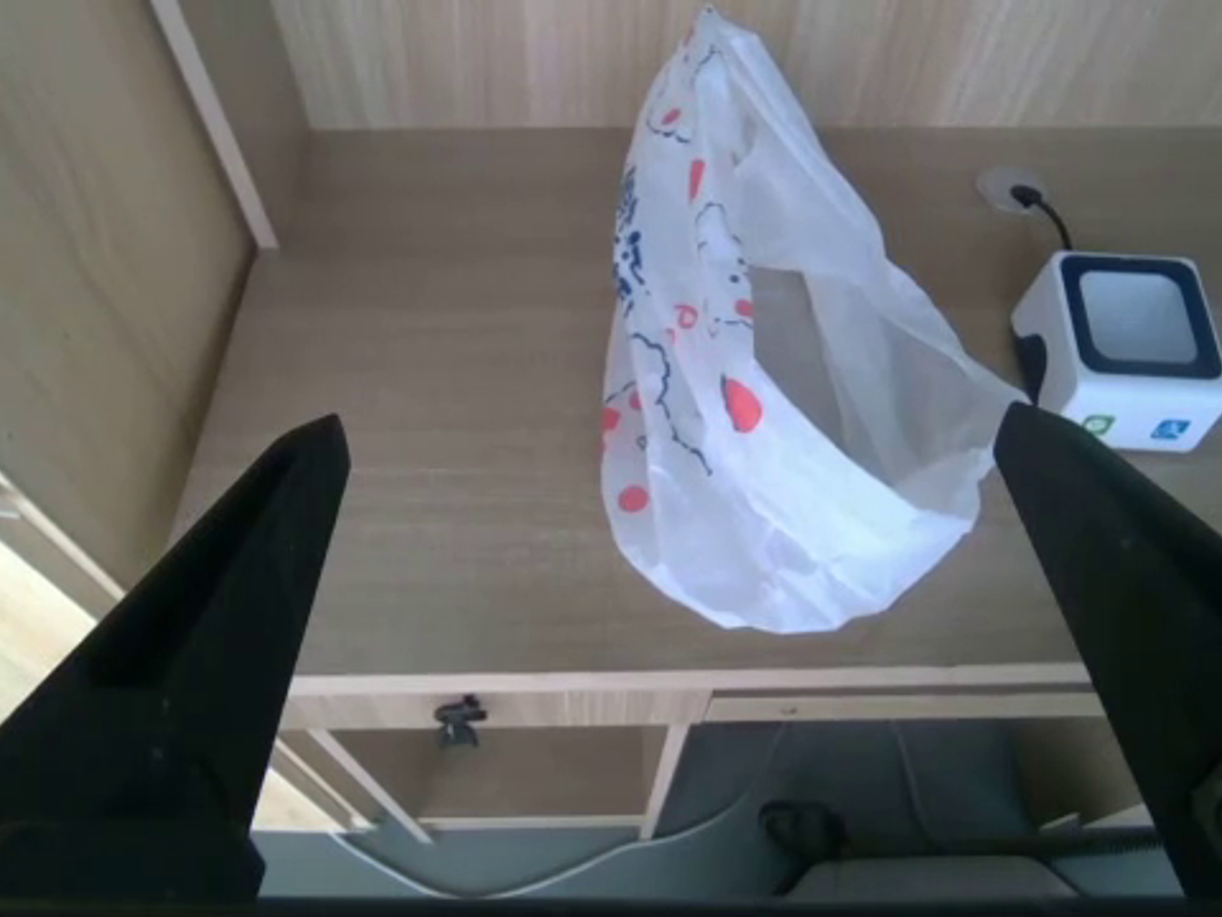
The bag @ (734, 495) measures 282 millimeters across.
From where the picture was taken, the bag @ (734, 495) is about 440 millimeters away.
